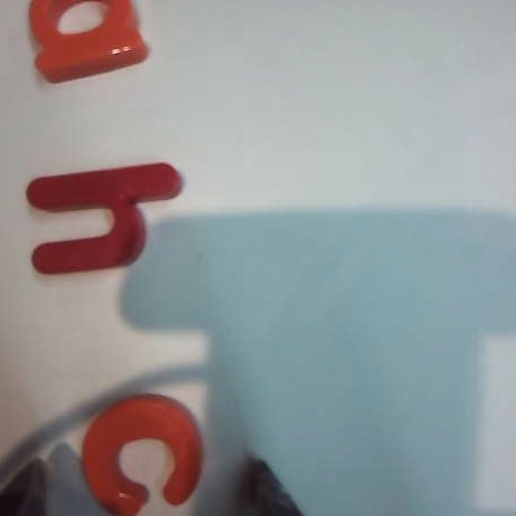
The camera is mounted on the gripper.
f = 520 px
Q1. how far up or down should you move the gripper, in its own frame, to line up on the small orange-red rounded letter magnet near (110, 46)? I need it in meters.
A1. up by 0.065 meters

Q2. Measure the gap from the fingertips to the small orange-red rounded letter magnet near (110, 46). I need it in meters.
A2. 0.085 meters

